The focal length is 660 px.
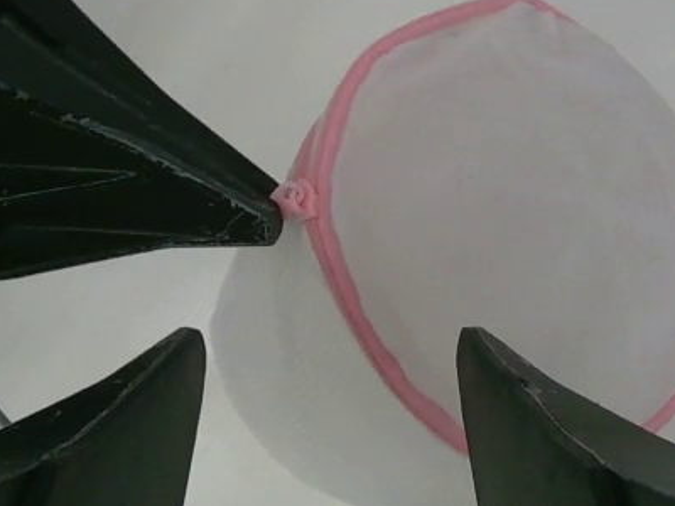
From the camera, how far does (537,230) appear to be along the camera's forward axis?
194mm

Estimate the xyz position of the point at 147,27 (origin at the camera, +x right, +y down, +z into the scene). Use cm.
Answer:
(-14.2, -16.8, 49.4)

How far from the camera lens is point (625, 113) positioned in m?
0.223

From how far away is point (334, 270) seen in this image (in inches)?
6.65

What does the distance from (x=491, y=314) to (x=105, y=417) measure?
118mm

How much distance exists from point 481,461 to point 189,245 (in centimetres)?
8.9

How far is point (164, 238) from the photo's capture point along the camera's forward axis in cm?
16.9

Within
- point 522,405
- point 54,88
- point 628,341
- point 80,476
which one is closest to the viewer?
point 80,476

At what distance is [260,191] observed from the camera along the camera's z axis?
16.6 centimetres

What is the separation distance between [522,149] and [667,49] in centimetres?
22.8

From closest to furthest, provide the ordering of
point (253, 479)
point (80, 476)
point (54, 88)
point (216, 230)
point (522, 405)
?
1. point (80, 476)
2. point (522, 405)
3. point (54, 88)
4. point (216, 230)
5. point (253, 479)

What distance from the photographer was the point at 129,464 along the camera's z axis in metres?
0.098

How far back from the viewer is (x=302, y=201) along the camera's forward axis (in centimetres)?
16.8

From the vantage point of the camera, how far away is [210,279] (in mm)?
411

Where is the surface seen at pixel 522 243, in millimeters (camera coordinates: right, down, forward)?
(53, -3, 191)

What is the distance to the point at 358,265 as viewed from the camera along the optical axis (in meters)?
0.171

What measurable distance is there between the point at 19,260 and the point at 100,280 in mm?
283

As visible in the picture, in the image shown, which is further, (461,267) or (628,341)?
(628,341)

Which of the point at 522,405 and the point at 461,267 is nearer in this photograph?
the point at 522,405

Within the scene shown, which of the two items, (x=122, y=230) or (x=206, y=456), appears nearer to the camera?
(x=122, y=230)

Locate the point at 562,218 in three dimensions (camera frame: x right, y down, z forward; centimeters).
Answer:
(6.8, -1.0, 19.9)

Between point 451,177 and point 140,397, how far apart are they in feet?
0.370

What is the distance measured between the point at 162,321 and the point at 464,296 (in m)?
0.273
